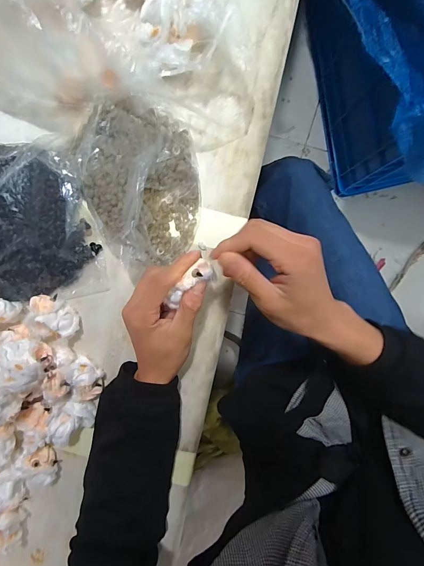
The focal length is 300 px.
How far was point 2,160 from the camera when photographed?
0.329 meters

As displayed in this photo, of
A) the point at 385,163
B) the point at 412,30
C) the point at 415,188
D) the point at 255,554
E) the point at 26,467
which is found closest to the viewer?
the point at 255,554

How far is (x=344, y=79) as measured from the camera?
951mm

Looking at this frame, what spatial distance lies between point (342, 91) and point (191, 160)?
0.840 metres

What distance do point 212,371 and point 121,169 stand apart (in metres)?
0.267

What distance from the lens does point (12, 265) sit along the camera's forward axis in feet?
1.110

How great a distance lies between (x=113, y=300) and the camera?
1.209ft

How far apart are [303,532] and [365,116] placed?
3.145 feet

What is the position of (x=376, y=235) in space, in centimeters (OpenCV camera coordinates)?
(52.4, -14.2, 107.4)

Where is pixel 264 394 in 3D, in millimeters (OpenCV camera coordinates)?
(75, 178, 462)

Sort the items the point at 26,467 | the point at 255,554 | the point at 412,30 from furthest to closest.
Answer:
1. the point at 412,30
2. the point at 26,467
3. the point at 255,554

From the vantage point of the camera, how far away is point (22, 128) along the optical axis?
0.368m

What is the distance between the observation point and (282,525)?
0.966 feet

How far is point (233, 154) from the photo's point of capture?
0.375 meters

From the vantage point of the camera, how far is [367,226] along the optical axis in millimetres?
1063

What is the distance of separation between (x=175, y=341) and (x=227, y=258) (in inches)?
3.93

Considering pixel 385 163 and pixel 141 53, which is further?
pixel 385 163

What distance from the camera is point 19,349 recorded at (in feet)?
1.015

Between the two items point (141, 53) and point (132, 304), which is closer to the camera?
point (132, 304)

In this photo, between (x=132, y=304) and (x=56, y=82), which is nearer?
(x=132, y=304)

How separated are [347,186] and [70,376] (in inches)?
39.91

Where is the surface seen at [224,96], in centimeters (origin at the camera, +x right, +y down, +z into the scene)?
(0.9, -21.4, 37.7)

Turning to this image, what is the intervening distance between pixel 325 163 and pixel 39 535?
120.1 cm
